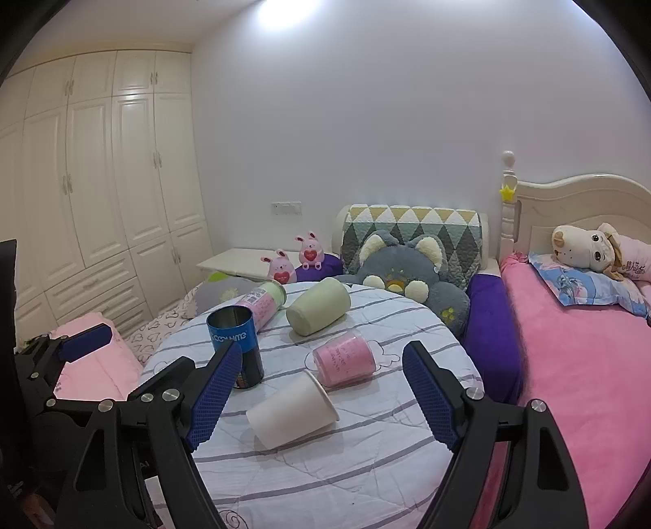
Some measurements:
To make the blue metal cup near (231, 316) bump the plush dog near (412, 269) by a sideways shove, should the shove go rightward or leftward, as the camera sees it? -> rightward
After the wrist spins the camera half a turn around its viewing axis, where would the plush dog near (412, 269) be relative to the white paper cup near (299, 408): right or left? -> left
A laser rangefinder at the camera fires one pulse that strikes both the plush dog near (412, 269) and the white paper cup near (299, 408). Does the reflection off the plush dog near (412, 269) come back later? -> yes
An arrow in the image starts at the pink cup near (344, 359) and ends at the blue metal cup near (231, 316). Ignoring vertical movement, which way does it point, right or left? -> left
